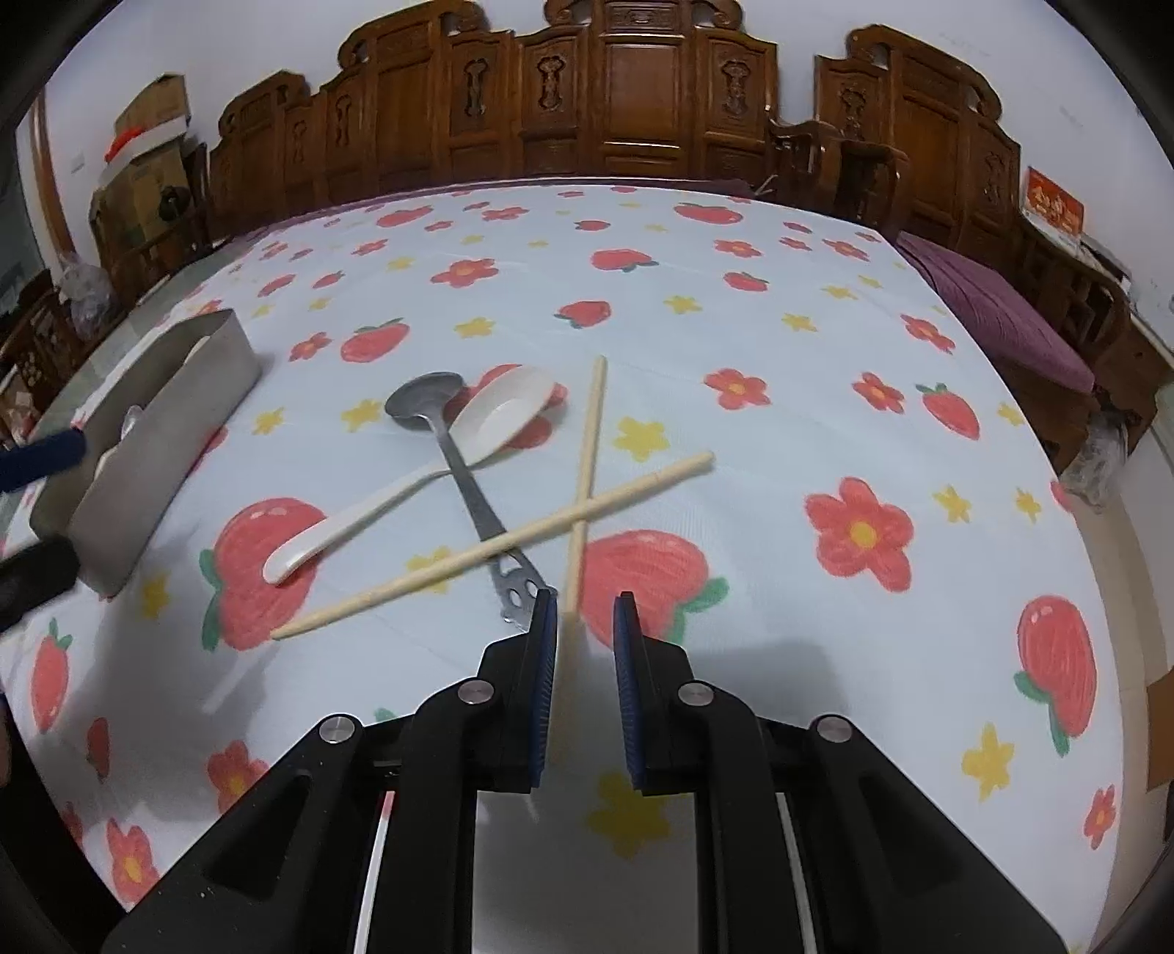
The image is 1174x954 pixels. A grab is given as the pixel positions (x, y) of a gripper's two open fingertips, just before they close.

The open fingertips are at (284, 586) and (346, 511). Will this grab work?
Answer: No

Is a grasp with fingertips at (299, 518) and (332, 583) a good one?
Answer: Yes

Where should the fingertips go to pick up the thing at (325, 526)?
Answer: [[315, 517], [339, 568]]

